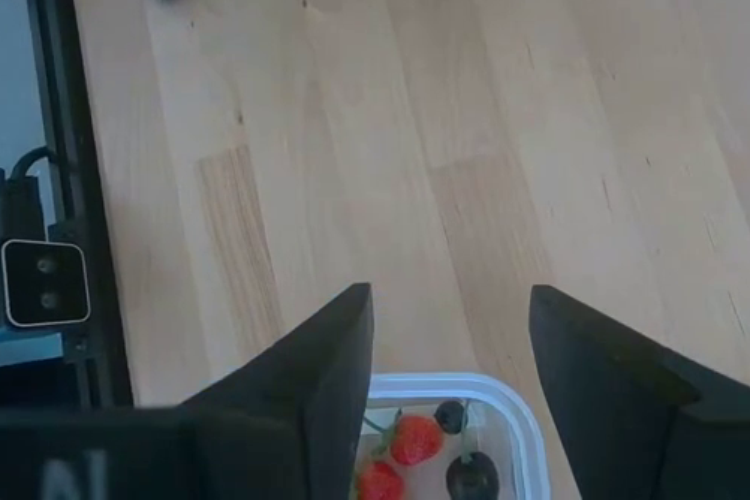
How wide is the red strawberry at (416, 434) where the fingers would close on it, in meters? About 0.02 meters across.
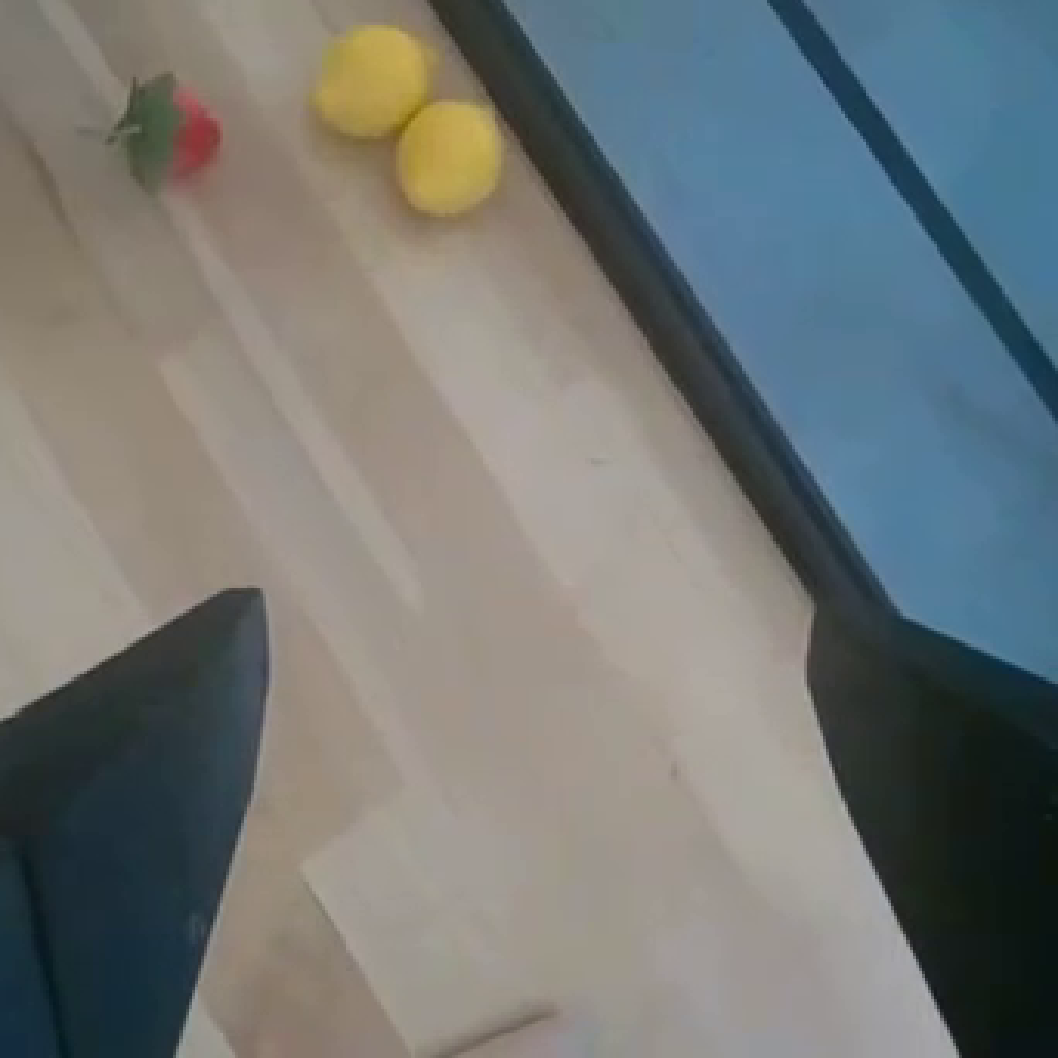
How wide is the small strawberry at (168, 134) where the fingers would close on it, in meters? About 0.04 meters across.
